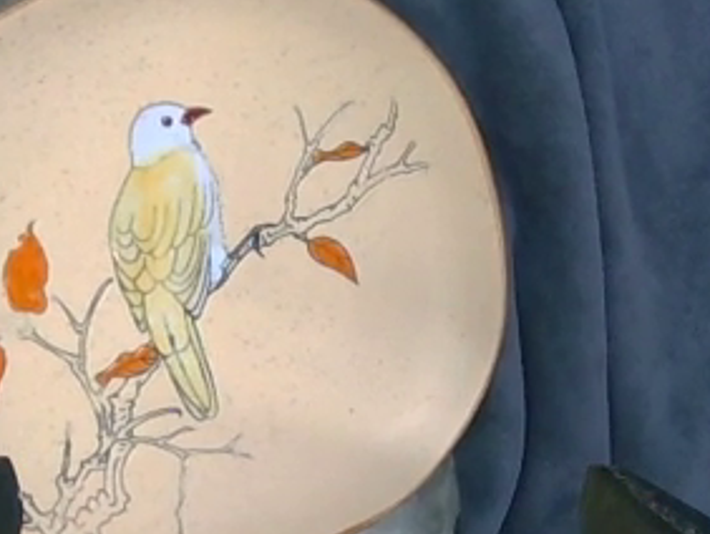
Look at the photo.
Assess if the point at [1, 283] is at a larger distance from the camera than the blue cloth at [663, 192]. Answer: No.
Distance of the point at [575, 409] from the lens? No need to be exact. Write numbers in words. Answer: Thirty-six centimetres.
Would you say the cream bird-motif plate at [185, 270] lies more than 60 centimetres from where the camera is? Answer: No.
